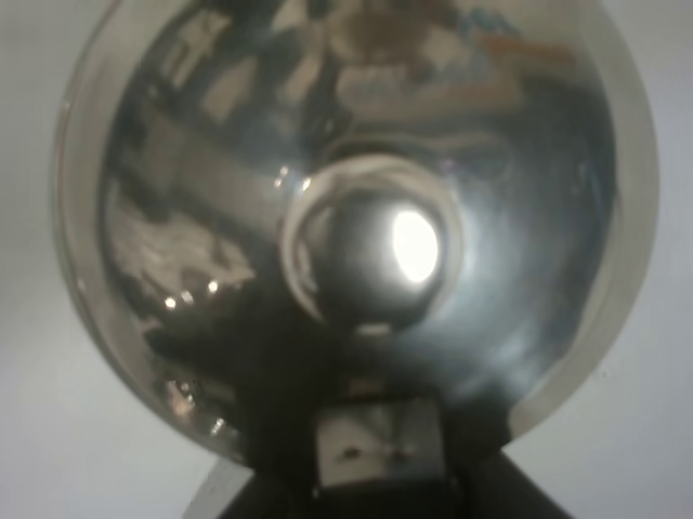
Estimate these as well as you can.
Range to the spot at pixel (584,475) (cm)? Approximately 32.2 centimetres.
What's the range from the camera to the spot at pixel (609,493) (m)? Approximately 0.320 metres.
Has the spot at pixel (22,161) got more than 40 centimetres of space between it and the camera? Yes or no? No.
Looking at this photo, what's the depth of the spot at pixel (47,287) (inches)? Approximately 8.4 inches.
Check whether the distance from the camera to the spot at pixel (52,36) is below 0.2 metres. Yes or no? Yes.
